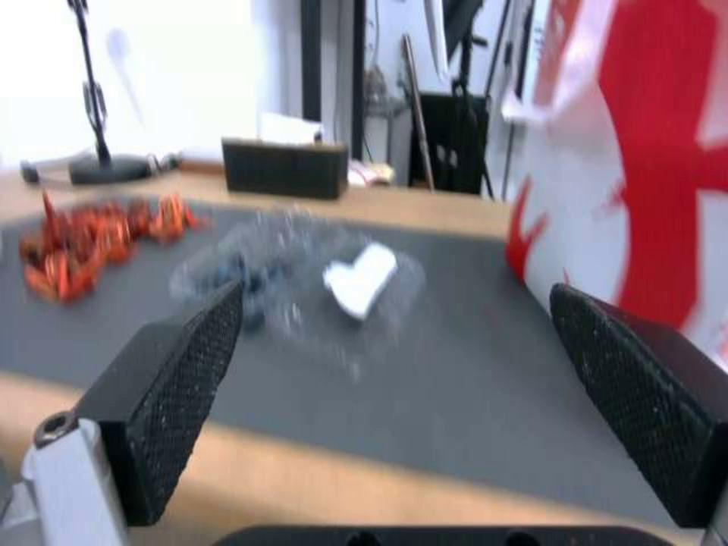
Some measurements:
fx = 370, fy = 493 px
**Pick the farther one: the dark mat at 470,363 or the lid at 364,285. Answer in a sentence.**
Of the dark mat at 470,363 and the lid at 364,285, the more distant from the viewpoint is the lid.

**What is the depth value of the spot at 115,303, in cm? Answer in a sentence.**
In this image, the depth of the spot at 115,303 is roughly 37.7 centimeters.

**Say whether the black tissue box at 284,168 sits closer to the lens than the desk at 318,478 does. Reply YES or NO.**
NO

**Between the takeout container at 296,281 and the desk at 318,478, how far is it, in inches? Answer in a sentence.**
The straight-line distance between the desk at 318,478 and the takeout container at 296,281 is 9.0 inches.

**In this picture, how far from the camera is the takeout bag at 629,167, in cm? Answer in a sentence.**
Along the camera's viewing axis, the takeout bag at 629,167 is 25.2 centimeters out.

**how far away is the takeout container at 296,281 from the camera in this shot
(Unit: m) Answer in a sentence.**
The range from the camera to the takeout container at 296,281 is 0.429 meters.

